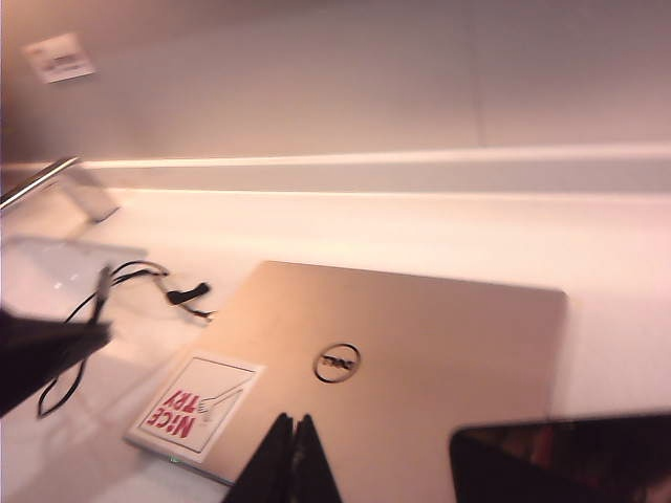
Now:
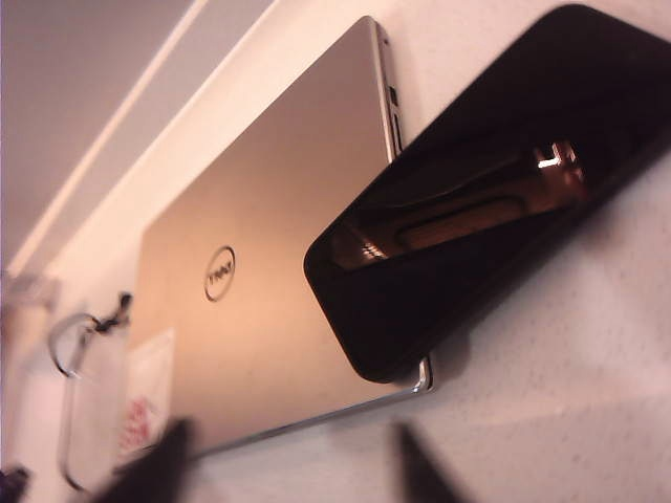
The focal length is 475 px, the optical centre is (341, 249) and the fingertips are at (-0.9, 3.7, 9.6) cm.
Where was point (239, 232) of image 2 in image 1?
[374, 348]
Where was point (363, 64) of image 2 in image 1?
[547, 324]
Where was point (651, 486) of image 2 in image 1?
out of view
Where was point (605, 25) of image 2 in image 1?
out of view
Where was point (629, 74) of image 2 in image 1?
out of view
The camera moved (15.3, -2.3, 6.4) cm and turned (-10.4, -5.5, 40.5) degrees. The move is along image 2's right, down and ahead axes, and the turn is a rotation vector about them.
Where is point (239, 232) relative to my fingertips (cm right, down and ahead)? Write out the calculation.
Same point in image 1: (374, 348)
Lens distortion: small
Without the rotation = (374, 348) rotated by (10.4, 5.5, -40.5) degrees = (443, 208)
Parallax in x = 443 - 239 = 204 px
Pixels from centre = 443 - 341 = 102 px
Depth = (focal length * move right - pixels from centre * move ahead) / parallax = (475 * 15.3 - 102 * 6.4) / 204 = (7267.5 - 652.8) / 204 = 6614.7 / 204 = 32.4 cm
Right of the camera = (x - centre x) * depth / focal length = (239 - 341) * 32.4 / 475 = -7.0 cm
Down from the camera = (y - centre y) * depth / focal length = (232 - 249) * 32.4 / 475 = -1.2 cm
Offset = (right, down, depth) - fingertips = (-7.0, -1.2, 32.4) - (-0.9, 3.7, 9.6) = (-6.1, -4.9, 22.8) cm
Would closing now pinch that exact spot? no
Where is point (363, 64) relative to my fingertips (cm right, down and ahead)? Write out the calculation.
Same point in image 1: (547, 324)
Lens distortion: small
Without the rotation = (547, 324) rotated by (10.4, 5.5, -40.5) degrees = (573, 68)
Parallax in x = 573 - 363 = 210 px
Pixels from centre = 573 - 341 = 232 px
Depth = (focal length * move right - pixels from centre * move ahead) / parallax = (475 * 15.3 - 232 * 6.4) / 210 = (7267.5 - 1484.8) / 210 = 5782.7 / 210 = 27.5 cm
Right of the camera = (x - centre x) * depth / focal length = (363 - 341) * 27.5 / 475 = 1.3 cm
Down from the camera = (y - centre y) * depth / focal length = (64 - 249) * 27.5 / 475 = -10.7 cm
Offset = (right, down, depth) - fingertips = (1.3, -10.7, 27.5) - (-0.9, 3.7, 9.6) = (2.2, -14.4, 17.9) cm
Would closing now pinch that exact spot? no
